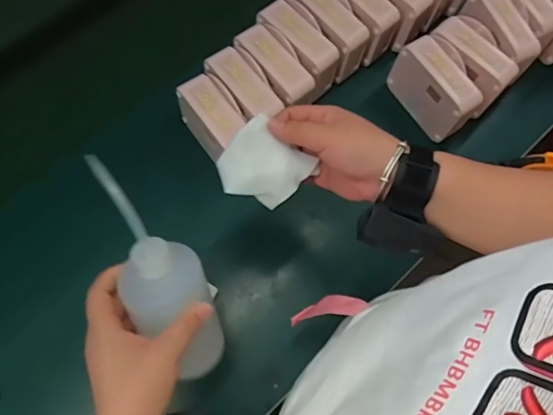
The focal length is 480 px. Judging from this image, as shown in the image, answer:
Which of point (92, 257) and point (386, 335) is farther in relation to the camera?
point (92, 257)

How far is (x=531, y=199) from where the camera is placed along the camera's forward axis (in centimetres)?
39.5

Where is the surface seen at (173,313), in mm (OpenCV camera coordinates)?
(-90, 93, 420)

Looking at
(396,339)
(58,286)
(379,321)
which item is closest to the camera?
(396,339)

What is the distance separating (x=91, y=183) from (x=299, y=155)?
402mm

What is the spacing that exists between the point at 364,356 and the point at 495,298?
0.110 metres

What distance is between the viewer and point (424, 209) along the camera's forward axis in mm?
423

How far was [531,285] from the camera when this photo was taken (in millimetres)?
230

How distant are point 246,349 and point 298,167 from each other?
0.920ft

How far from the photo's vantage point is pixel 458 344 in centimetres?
23.8

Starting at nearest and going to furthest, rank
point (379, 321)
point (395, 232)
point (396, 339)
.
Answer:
point (396, 339)
point (379, 321)
point (395, 232)

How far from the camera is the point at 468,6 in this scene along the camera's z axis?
2.242ft

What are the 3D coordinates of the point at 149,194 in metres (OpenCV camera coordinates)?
(-0.195, -0.020, 0.738)

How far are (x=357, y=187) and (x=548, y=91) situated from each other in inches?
21.08

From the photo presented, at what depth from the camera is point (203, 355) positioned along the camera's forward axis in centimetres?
51.3

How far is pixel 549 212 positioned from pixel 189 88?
16.87 inches

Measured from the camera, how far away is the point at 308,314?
51.9 cm

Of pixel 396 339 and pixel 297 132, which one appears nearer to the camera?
pixel 396 339

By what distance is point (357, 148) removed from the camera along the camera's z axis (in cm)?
42.1

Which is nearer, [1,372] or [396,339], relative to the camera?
[396,339]

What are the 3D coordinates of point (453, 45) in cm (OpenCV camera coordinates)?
(24.1, -21.9, 64.9)

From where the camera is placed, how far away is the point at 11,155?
701 millimetres

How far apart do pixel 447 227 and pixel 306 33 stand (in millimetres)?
357
